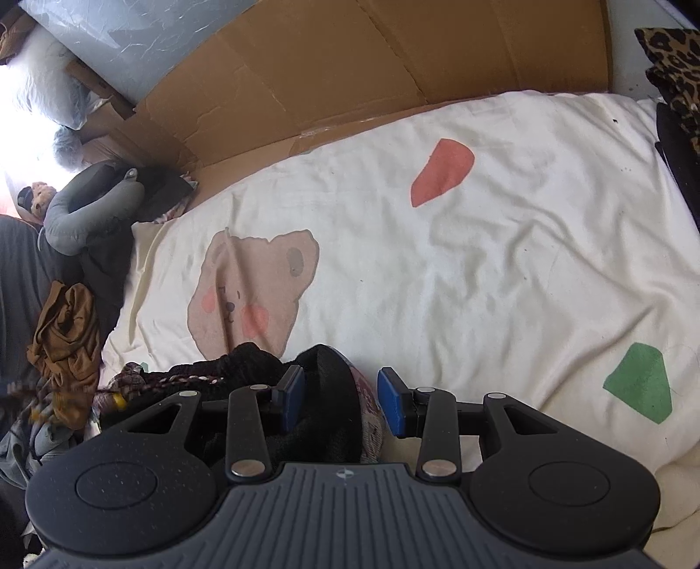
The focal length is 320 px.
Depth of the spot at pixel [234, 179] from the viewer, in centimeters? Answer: Roughly 51.7 centimeters
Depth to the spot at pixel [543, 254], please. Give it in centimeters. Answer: Roughly 19.5 centimeters
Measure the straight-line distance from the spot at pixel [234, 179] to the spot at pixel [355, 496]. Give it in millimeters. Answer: Roughly 557 millimeters
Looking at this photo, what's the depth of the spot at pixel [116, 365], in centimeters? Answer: Roughly 43.5 centimeters
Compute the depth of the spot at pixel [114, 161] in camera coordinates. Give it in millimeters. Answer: Roughly 610 millimeters
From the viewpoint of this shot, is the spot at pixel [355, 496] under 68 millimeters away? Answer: Yes
